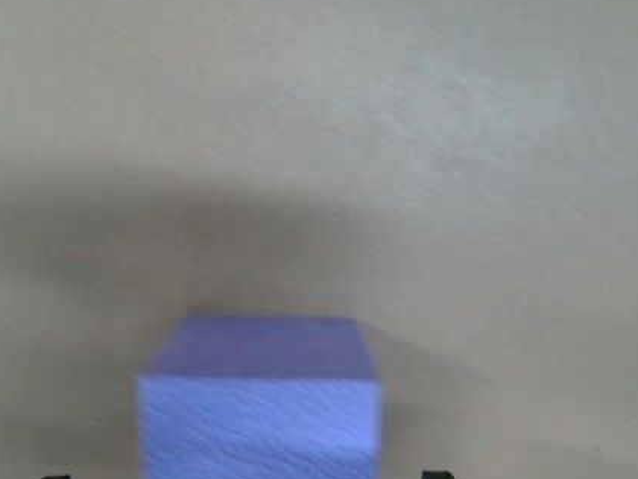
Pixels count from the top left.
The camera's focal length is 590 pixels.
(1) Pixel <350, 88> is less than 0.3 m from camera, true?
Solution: Yes.
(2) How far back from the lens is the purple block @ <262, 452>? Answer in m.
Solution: 0.142 m.
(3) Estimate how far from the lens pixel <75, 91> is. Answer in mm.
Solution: 185 mm.
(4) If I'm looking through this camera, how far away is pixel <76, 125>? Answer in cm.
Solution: 18.6 cm.
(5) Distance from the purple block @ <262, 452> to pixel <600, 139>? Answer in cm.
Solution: 14.5 cm.
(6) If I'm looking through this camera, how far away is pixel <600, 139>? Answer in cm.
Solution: 19.5 cm.
